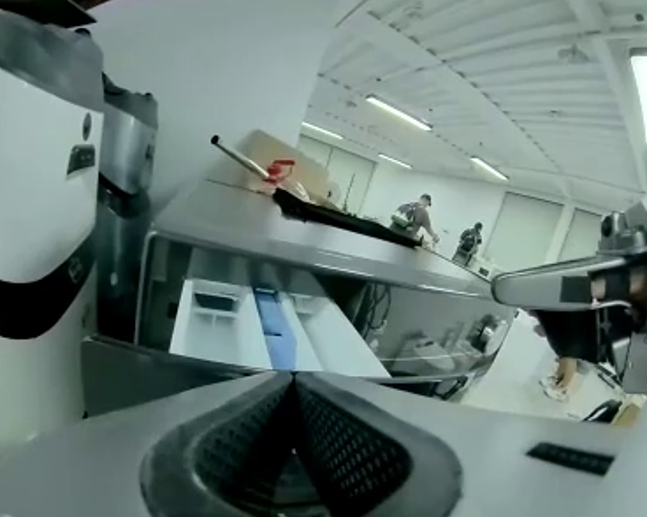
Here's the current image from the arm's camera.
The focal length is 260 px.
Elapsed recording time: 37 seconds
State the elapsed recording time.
The elapsed recording time is 37 seconds.
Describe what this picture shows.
A tilted wide-angle view from a robot's gripper shows a grey table with white and blue bins on a shelf beneath it, and people in the background of a bright white room.
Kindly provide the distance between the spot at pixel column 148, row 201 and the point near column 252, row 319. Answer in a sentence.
Going straight from the spot at pixel column 148, row 201 to the point near column 252, row 319 covers 116.4 cm.
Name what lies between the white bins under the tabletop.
A blue bin or panel
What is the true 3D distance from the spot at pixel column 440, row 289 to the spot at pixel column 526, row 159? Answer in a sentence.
As the crow flies, the spot at pixel column 440, row 289 to the spot at pixel column 526, row 159 is 491.4 cm.
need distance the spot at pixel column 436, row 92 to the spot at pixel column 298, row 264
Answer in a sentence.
As the crow flies, the spot at pixel column 436, row 92 to the spot at pixel column 298, row 264 is 366.4 cm.
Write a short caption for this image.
Robot gripper facing a workshop table
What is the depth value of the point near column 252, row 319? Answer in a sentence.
In camera coordinates, the point near column 252, row 319 has a depth of 21.8 cm.
